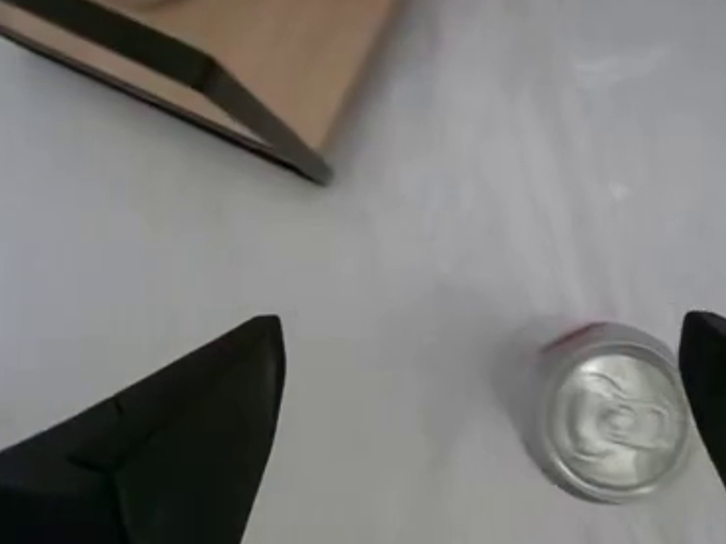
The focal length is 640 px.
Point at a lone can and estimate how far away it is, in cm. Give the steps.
Position in the image: (617, 411)
Edge pixels: (573, 331), (632, 497)
Size in pixels = sqrt((632 - 573)**2 + (497 - 331)**2) = 176 px
Physical size ~ 6.1 cm
Distance from the camera = focal length * physical size / size in pixels = 640 * 6.1 / 176 = 22.2 cm
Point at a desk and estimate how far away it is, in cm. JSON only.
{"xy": [444, 152], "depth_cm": 35.5}
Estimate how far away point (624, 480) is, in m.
0.22
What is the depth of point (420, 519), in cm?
33.6
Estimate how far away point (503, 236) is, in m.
0.35
